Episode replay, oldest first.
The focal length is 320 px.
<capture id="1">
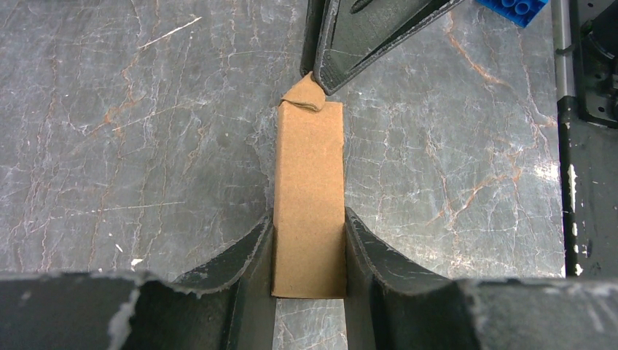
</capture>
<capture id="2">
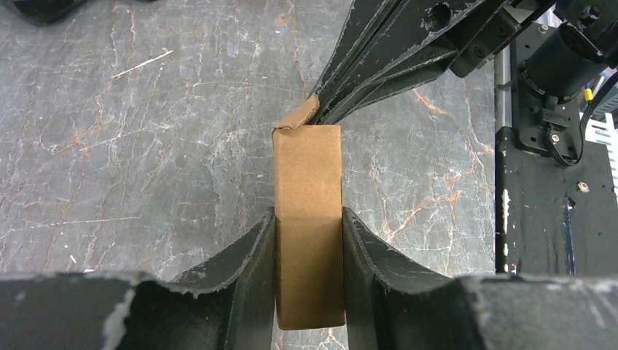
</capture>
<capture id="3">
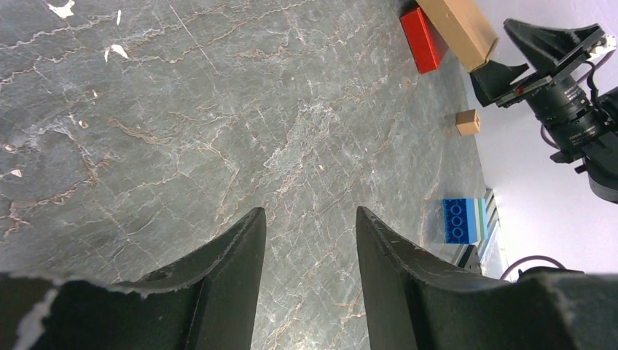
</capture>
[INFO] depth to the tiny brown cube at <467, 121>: 0.524 m
